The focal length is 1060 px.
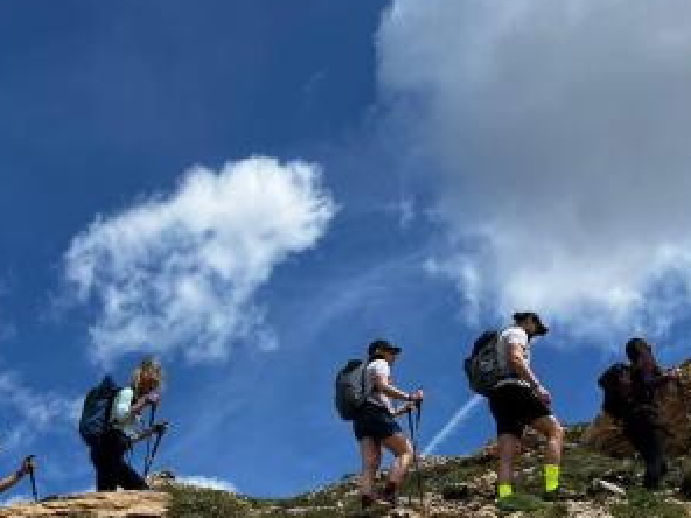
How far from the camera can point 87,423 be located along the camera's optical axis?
596 inches

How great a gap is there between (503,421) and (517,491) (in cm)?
223

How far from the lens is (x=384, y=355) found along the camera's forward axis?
15.4 meters

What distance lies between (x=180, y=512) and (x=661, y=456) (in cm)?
869

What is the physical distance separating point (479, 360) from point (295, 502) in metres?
5.95

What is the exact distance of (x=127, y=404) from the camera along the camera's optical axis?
15205mm

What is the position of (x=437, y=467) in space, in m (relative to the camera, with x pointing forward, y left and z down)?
(22.43, -1.94, 4.43)

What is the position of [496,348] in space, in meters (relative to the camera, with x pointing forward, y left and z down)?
(15.98, -2.21, 1.35)

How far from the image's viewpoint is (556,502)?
50.4 ft

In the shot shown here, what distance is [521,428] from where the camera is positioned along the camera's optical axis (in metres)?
15.8

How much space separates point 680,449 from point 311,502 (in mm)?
7796

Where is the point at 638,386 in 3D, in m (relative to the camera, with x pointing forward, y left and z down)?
(18.31, -4.90, 2.17)

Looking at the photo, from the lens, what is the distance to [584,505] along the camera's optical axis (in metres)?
15.3

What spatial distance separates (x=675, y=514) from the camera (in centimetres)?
1446

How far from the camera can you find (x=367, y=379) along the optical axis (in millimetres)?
15018

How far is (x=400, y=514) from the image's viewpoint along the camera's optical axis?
14493mm
